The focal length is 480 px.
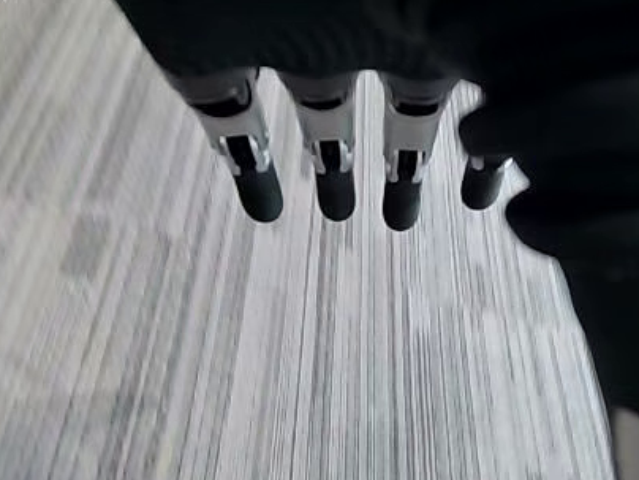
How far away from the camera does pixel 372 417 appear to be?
1.672 feet

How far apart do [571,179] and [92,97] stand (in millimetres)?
657

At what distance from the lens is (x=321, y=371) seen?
520mm

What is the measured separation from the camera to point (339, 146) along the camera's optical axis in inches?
6.31

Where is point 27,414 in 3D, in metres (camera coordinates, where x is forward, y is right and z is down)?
(0.417, -0.239, 0.145)

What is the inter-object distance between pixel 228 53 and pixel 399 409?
50.1 centimetres

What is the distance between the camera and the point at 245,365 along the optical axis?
498 mm

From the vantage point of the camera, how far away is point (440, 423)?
528 millimetres

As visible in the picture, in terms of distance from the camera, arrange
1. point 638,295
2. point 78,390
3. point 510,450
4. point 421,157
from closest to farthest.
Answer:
1. point 638,295
2. point 421,157
3. point 78,390
4. point 510,450

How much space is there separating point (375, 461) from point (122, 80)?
555 mm

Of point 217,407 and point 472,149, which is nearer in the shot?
point 472,149

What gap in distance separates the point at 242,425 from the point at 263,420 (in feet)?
0.067

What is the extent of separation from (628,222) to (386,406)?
0.502 meters

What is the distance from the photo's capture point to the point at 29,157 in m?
0.548

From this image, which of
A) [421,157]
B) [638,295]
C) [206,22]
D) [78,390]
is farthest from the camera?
[78,390]

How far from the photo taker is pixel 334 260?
608 millimetres

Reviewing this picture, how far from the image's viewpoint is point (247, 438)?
45.9cm

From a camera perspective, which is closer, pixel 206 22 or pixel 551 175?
pixel 551 175

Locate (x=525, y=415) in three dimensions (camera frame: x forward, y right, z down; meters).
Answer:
(0.568, 0.260, 0.222)

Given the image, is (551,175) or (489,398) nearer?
(551,175)

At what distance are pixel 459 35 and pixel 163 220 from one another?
0.528m

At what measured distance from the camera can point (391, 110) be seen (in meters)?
0.143

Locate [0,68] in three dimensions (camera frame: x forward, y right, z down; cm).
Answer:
(60.9, -36.2, -19.4)
